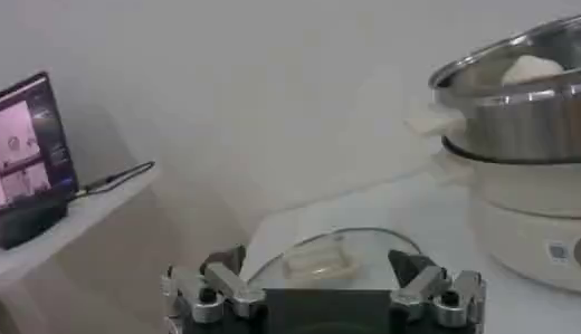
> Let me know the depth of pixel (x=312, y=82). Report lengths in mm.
740
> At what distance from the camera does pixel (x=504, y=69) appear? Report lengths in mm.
488
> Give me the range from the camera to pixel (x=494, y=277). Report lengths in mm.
416
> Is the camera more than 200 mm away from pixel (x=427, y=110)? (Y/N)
Y
